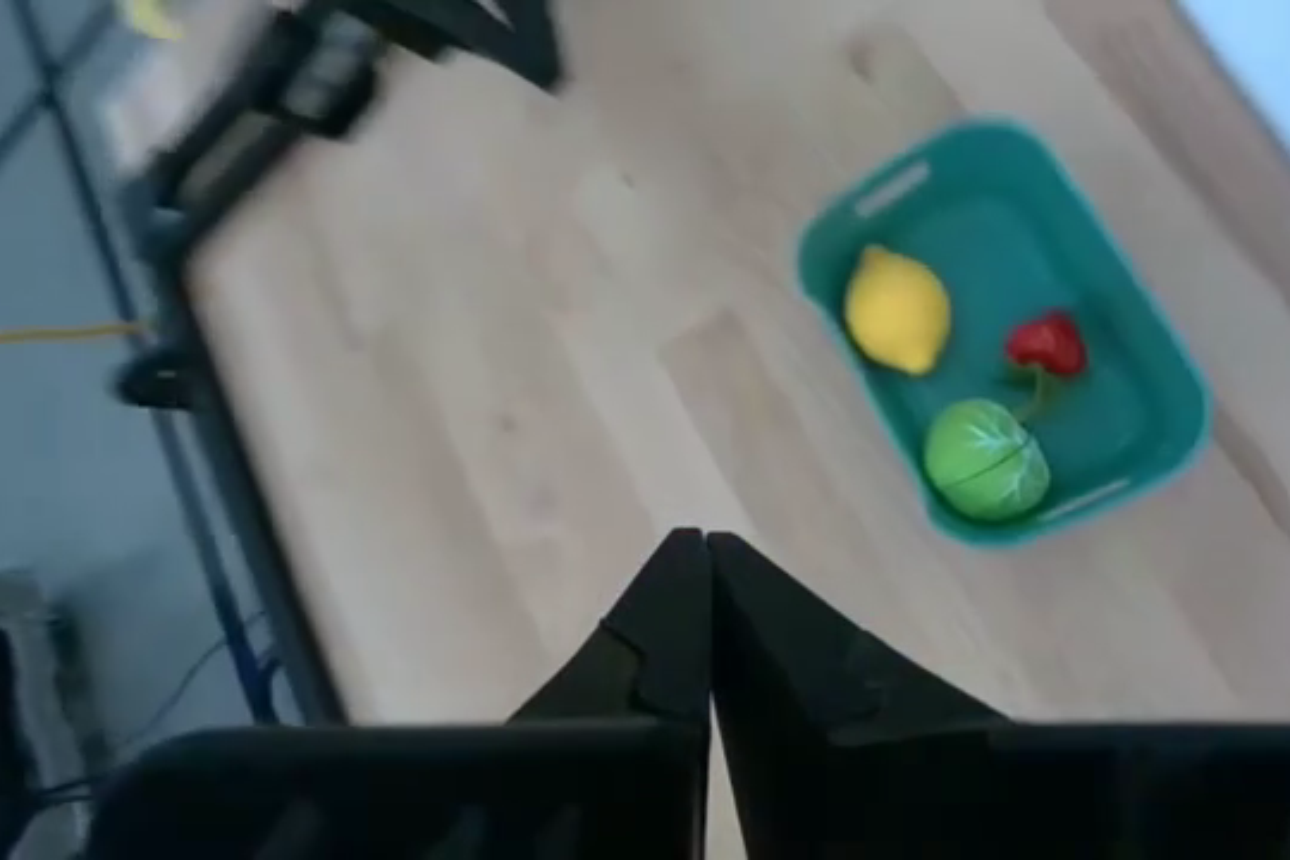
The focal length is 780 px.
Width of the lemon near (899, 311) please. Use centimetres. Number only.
4.6

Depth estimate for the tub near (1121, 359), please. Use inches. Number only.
12.2

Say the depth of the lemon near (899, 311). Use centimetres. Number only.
31.0

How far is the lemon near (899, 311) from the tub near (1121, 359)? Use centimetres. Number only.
9.2

